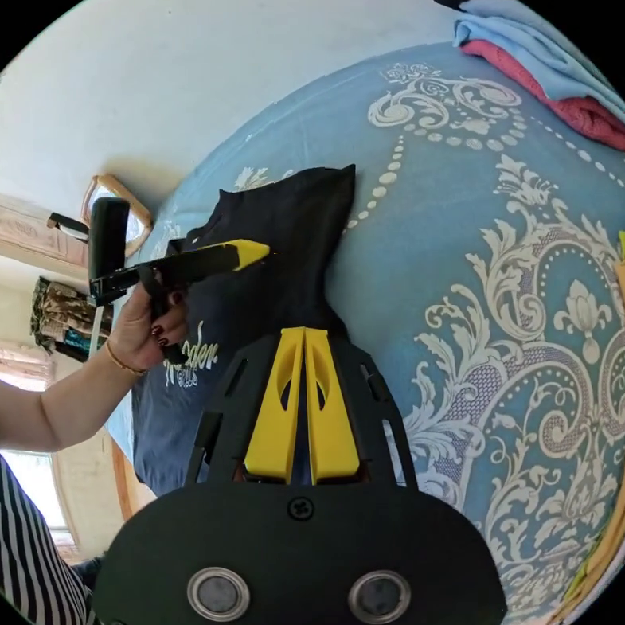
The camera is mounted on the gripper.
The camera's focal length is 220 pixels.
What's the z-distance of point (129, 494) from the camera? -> Approx. 1.941 m
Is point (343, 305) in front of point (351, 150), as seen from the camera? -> Yes
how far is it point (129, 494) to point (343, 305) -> Approx. 4.389 m
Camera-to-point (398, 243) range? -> Approx. 0.198 m
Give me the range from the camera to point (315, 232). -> Approx. 0.246 m
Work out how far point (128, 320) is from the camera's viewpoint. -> Approx. 0.178 m
